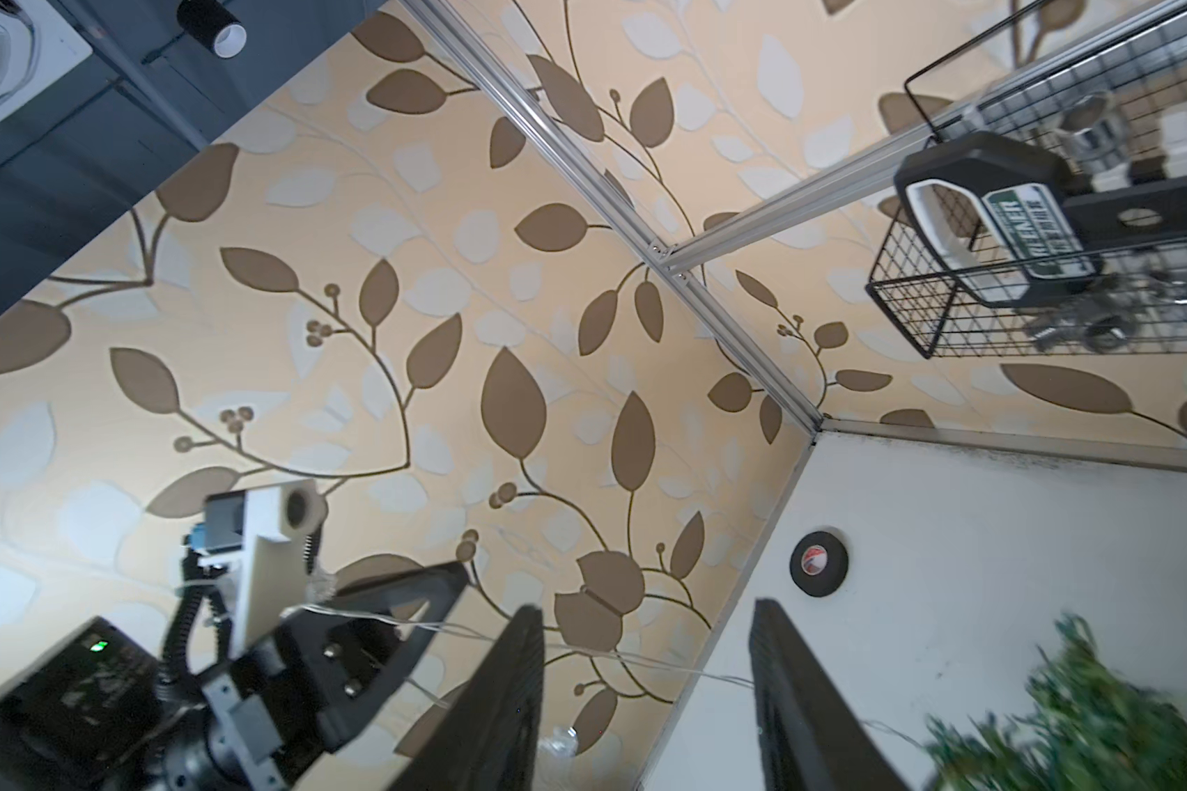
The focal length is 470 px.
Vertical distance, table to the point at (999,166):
439 mm
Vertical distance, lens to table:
590 mm
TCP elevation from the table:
530 mm
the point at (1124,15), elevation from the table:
417 mm
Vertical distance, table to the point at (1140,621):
0 mm
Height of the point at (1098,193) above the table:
414 mm
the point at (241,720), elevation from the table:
561 mm
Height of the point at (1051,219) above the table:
407 mm
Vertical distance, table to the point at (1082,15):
428 mm
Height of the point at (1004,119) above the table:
396 mm
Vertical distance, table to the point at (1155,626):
0 mm
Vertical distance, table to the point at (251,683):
566 mm
